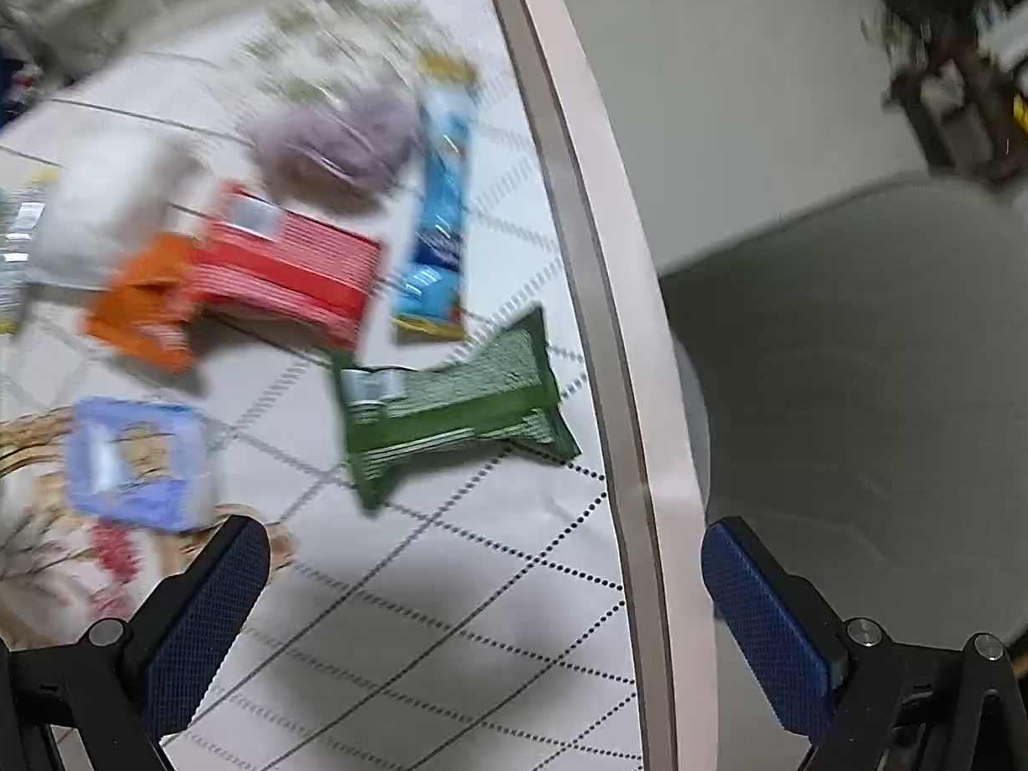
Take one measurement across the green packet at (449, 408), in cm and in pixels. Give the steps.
True size ≈ 9.2 cm
Edge pixels: (342, 435), (557, 382)
Size in pixels = sqrt((557 - 342)^2 + (435 - 382)^2) = 221 px
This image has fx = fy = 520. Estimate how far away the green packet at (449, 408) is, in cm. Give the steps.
Depth = focal length * true size / size in pixels = 520 * 9.2 / 221 = 21.6 cm
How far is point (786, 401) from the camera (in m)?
0.315
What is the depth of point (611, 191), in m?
0.230
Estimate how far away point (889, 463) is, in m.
0.238
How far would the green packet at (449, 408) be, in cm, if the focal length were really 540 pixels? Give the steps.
Depth = focal length * true size / size in pixels = 540 * 9.2 / 221 = 22.5 cm
